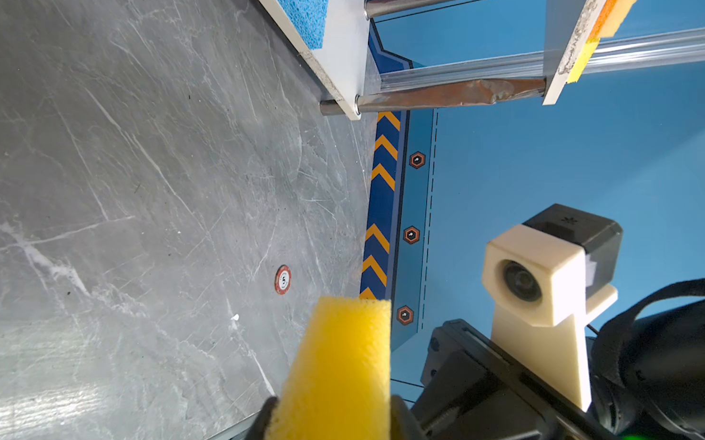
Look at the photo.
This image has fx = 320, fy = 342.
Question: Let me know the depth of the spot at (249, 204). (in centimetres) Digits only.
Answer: 38.8

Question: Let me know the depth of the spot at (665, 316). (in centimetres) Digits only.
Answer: 18.8

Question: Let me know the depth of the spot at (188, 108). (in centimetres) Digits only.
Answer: 29.9

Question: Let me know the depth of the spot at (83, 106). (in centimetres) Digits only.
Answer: 21.7

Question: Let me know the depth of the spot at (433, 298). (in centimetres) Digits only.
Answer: 81.4

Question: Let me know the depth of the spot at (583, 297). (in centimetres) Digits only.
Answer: 13.5

